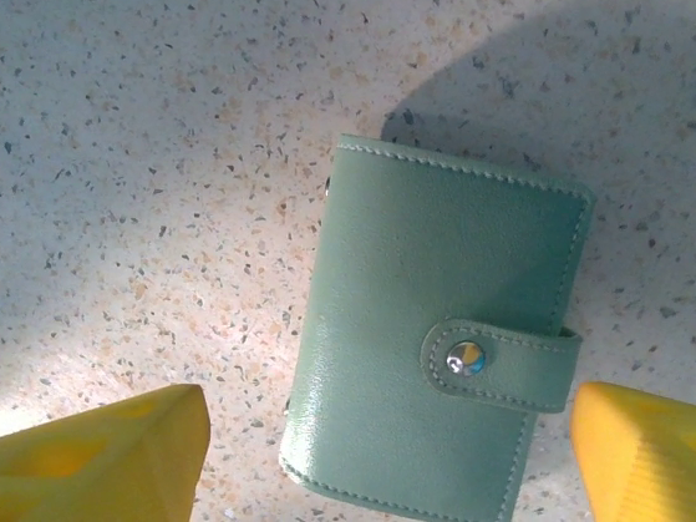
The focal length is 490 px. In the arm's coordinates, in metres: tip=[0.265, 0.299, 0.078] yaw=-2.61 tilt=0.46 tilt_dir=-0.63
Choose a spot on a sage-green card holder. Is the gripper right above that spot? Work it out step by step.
Sage-green card holder: pixel (436, 348)
Spot straight below the gripper: (417, 349)
Gap right in the picture ≈ 0.005 m
Gap up in the picture ≈ 0.001 m
Picture right, in the arm's axes = (cos(yaw), sin(yaw)) = (cos(-2.61), sin(-2.61)) = (-0.862, -0.507)
Picture up, in the arm's axes = (-sin(yaw), cos(yaw)) = (0.507, -0.862)
Move = gap right × picture right + gap up × picture up = 0.005 × (-0.862, -0.507) + 0.001 × (0.507, -0.862) = (-0.004, -0.003) m
Goal = tip + move = (0.265, 0.299) + (-0.004, -0.003) = (0.261, 0.296) m
Distance to move = √((-0.004)² + (-0.003)²) = 0.005 m
Lined up (within 0.02 m)? 0.005 < 0.02, so yes
